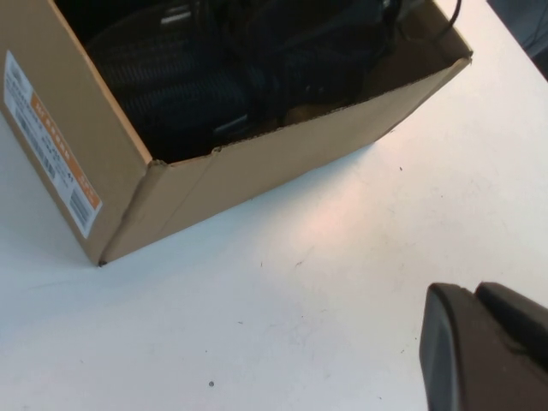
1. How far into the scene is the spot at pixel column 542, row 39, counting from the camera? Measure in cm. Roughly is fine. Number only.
152
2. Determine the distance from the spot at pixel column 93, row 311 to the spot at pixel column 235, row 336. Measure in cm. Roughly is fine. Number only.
9
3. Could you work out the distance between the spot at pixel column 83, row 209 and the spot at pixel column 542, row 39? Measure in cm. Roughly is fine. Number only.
160
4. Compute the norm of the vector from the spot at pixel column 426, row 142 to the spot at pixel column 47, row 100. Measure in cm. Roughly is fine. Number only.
39
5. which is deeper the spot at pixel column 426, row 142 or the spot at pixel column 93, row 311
spot at pixel column 426, row 142
